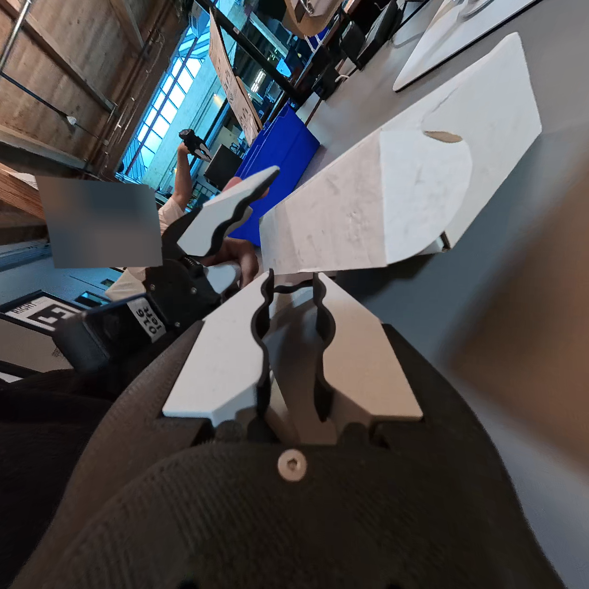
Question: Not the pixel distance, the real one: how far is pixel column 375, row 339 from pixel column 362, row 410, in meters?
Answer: 0.03 m

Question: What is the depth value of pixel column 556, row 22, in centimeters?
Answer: 17 cm

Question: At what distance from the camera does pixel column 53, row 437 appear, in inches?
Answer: 10 in

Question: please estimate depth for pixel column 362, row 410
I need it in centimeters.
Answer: 6 cm

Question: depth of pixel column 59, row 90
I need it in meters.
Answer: 3.61 m

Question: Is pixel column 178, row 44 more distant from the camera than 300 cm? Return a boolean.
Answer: True

